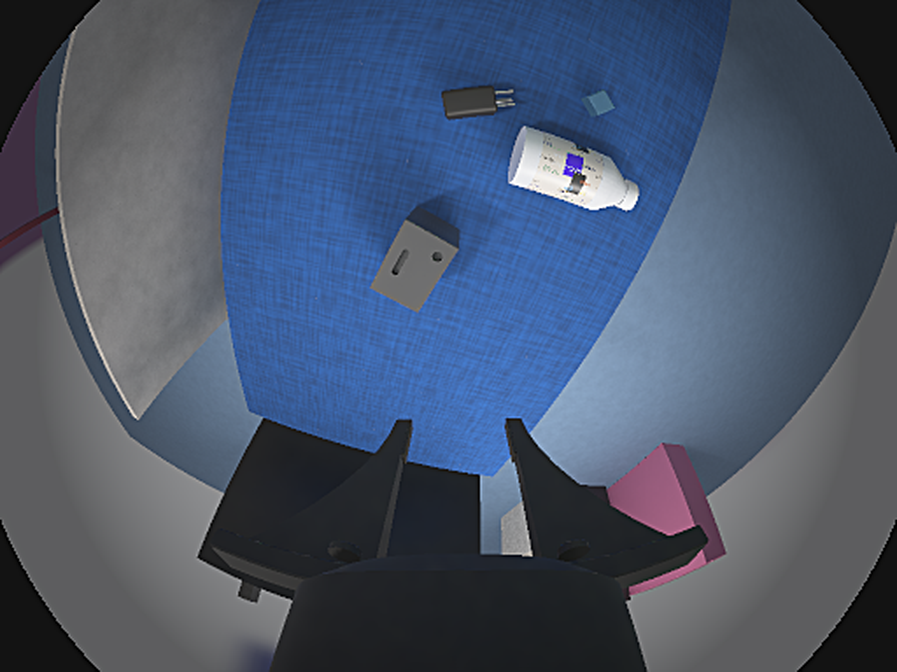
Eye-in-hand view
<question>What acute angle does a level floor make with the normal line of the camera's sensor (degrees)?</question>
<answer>roughly 55°</answer>
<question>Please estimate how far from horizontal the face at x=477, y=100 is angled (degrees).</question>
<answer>roughly 2°</answer>
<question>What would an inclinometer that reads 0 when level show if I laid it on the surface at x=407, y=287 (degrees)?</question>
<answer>roughly 0°</answer>
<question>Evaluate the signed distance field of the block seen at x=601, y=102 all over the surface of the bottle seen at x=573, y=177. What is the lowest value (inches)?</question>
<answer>roughly 1.5 inches</answer>
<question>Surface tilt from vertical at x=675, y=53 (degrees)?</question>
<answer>roughly 90°</answer>
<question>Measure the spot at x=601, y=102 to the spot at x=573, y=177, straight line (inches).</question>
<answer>roughly 3.7 inches</answer>
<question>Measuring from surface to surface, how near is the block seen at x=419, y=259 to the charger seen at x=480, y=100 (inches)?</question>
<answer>roughly 3.6 inches</answer>
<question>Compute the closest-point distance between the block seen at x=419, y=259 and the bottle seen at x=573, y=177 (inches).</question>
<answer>roughly 2.7 inches</answer>
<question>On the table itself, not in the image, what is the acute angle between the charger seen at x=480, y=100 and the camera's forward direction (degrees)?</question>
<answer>roughly 77°</answer>
